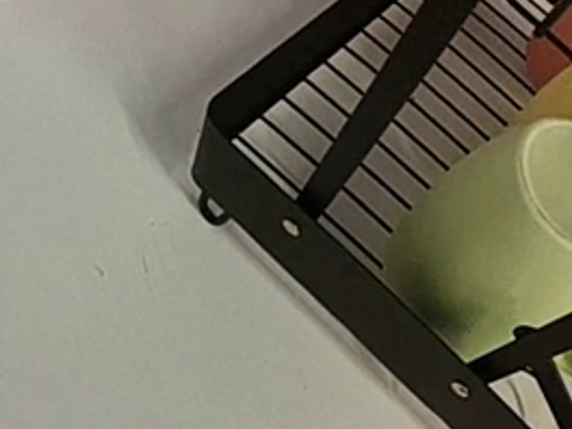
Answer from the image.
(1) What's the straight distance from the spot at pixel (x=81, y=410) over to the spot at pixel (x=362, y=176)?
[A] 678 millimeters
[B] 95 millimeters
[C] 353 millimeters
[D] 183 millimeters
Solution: D
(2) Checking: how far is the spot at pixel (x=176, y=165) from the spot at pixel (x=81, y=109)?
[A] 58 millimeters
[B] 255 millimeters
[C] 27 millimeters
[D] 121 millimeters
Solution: A
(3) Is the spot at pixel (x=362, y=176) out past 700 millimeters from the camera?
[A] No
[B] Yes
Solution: A
